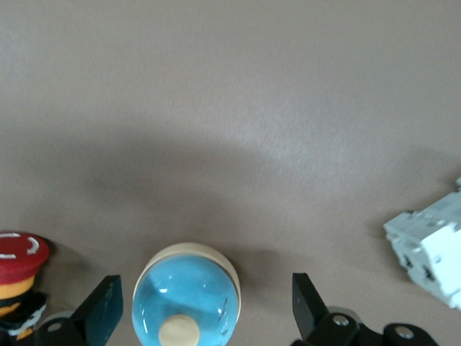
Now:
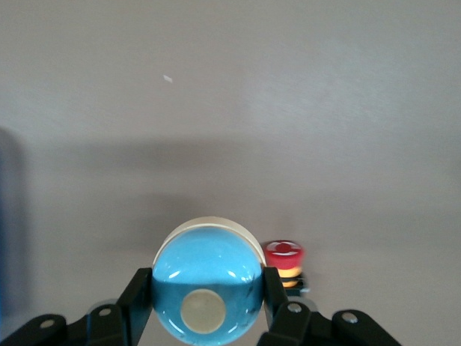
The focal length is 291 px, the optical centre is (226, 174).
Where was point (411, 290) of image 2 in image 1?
out of view
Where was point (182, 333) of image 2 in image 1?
moved
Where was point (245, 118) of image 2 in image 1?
[32, 12]
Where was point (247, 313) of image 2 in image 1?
moved
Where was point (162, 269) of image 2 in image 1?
moved
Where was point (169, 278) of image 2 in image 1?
moved
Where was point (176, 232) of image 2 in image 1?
moved
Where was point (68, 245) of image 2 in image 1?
out of view
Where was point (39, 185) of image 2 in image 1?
out of view
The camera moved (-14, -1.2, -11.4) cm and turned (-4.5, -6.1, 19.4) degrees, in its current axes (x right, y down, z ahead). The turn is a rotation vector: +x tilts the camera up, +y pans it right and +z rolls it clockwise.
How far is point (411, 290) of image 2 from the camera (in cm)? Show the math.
In image 1: out of view, so can't triangulate
Depth by eye ≈ 30.3 cm
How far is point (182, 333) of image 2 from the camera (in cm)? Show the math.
In image 1: it moved, so can't triangulate
Depth by eye ≈ 13.2 cm
